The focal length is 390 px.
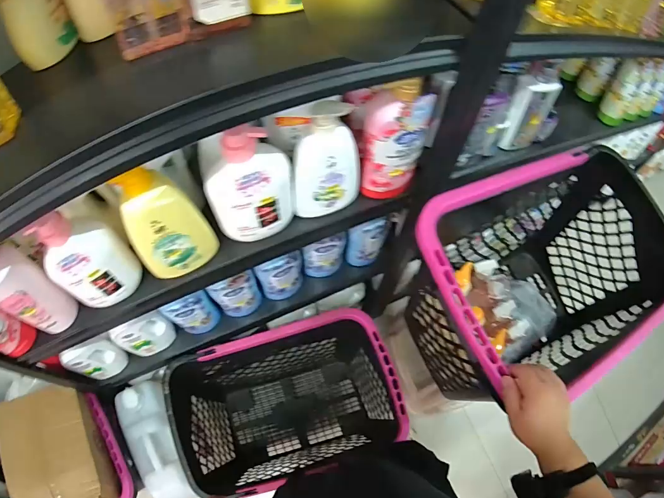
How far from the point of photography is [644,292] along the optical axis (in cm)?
64.8

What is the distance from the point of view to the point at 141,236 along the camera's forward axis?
0.482 metres

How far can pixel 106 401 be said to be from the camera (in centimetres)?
86.2

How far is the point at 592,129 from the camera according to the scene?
0.847 metres

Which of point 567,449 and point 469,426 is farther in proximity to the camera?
point 469,426

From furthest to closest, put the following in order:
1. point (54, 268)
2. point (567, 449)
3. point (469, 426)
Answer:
point (469, 426)
point (54, 268)
point (567, 449)

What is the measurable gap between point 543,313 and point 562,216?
0.903 feet

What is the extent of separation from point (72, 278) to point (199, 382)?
645 millimetres

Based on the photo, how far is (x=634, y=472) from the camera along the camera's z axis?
3.180 feet

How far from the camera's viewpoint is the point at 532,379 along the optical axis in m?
0.431

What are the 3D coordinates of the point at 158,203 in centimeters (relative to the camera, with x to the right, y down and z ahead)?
(-22.0, -5.9, 45.8)

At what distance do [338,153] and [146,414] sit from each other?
2.615ft

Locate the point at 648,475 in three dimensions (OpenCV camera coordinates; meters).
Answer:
(1.220, 0.853, 0.930)

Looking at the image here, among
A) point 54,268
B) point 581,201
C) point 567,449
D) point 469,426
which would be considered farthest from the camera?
point 469,426

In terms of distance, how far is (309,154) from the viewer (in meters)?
0.537

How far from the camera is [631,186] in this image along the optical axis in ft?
2.172

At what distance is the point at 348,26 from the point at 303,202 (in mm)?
291

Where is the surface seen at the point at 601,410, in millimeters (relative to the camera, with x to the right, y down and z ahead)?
(1118, 657, 1232)

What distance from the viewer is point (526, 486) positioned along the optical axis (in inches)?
15.54

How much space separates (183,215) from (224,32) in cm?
24.6

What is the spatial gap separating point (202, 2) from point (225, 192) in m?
0.257
